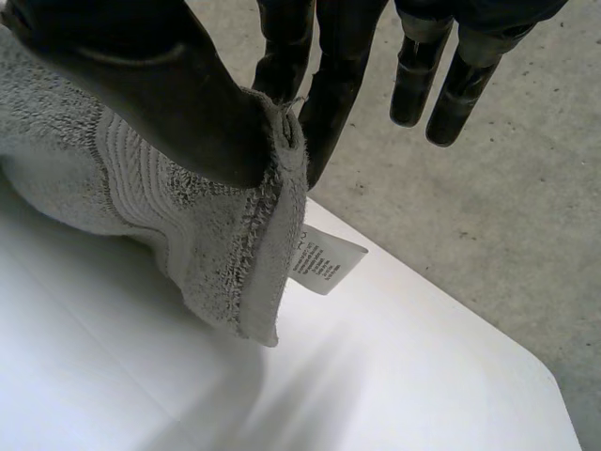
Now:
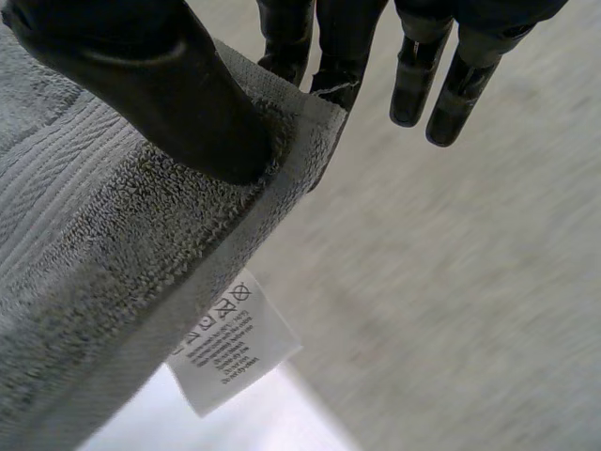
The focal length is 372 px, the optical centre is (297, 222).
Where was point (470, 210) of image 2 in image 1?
[561, 60]
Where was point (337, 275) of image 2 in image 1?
[434, 160]
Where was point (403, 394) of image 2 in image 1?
[519, 252]
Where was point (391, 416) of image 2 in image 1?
[510, 275]
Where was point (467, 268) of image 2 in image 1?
[565, 118]
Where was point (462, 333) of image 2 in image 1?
[570, 181]
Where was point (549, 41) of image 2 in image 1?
out of view
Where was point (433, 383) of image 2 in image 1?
[548, 235]
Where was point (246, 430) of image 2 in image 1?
[389, 296]
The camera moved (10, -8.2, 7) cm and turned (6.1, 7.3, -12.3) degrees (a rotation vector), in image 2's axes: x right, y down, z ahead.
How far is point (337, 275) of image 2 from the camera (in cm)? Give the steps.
Same point in image 1: (434, 160)
Lens distortion: small
Without the rotation = (434, 160) rotated by (-6.1, -7.3, 12.3) degrees = (387, 226)
Parallax in x = 387 − 337 = 50 px
Pixels from centre = 387 − 297 = 90 px
Depth = (focal length × move right − pixels from centre × move ahead) / parallax = (372 × 10 − 90 × 7) / 50 = (3720 − 630) / 50 = 3090 / 50 = 61.8 cm
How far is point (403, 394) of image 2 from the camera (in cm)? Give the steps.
Same point in image 1: (519, 252)
Lens distortion: small
Without the rotation = (519, 252) rotated by (-6.1, -7.3, 12.3) degrees = (448, 329)
Parallax in y = 329 − 394 = -65 px
Pixels from centre = 329 − 222 = 107 px
Depth = (focal length × move down − pixels from centre × move ahead) / parallax = (372 × (-8.2) − 107 × 7) / (-65) = (-3050.4 − 749) / (-65) = -3799.4 / (-65) = 58.5 cm
